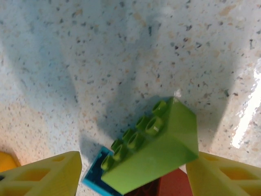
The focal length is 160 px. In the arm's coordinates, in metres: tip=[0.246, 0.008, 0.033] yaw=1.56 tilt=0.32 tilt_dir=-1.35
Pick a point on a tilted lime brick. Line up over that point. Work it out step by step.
Tilted lime brick: pixel (159, 151)
Where the gripper would land: (133, 159)
Offset right in the picture ≈ 0.015 m
Offset up in the picture ≈ 0.018 m
Picture right, in the arm's axes = (cos(yaw), sin(yaw)) = (cos(1.56), sin(1.56)) = (0.011, 1.000)
Picture up, in the arm's axes = (-sin(yaw), cos(yaw)) = (-1.000, 0.011)
Move = offset right × picture right + offset up × picture up = 0.015 × (0.011, 1.000) + 0.018 × (-1.000, 0.011) = (-0.018, 0.015) m
Target = tip + move = (0.246, 0.008) + (-0.018, 0.015) = (0.228, 0.023) m
Distance to move = √((-0.018)² + 0.015²) = 0.023 m
Lined up before the move (within 0.02 m)? 0.023 ≥ 0.02, so no
